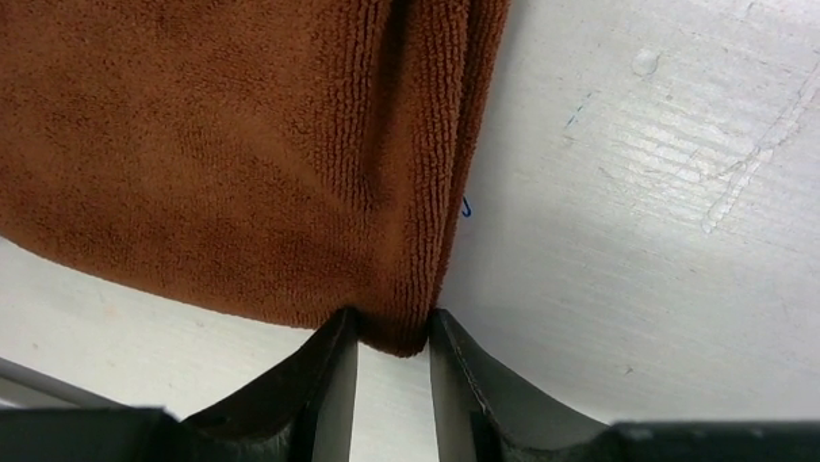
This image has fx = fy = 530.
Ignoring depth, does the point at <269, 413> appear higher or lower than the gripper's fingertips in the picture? lower
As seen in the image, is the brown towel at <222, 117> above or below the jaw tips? above
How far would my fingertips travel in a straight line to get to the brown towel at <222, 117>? roughly 6.9 centimeters
